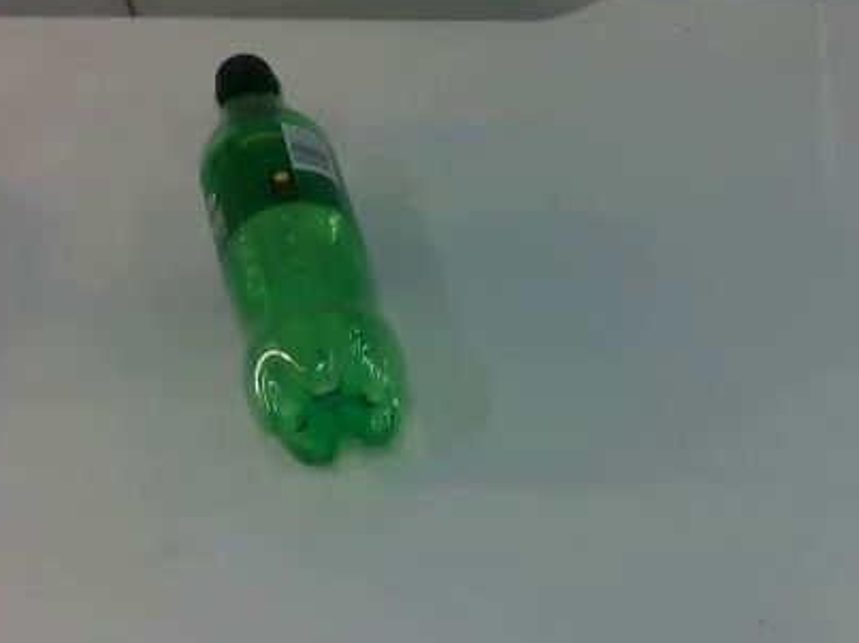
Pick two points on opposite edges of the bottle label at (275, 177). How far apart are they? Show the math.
Actual span ≈ 5.6 cm
Edges: (205, 201), (333, 158)
Span in pixels = √((333 - 205)² + (201 - 158)²) = 135 px
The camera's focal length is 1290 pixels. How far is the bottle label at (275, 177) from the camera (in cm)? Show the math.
Depth = focal length × actual span / span in pixels = 1290 × 5.6 / 135 = 53.5 cm
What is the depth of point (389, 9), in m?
0.765
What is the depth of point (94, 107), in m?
0.682
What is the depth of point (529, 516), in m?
0.497
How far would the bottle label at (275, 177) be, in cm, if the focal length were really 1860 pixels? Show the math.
Depth = focal length × actual span / span in pixels = 1860 × 5.6 / 135 = 77.2 cm
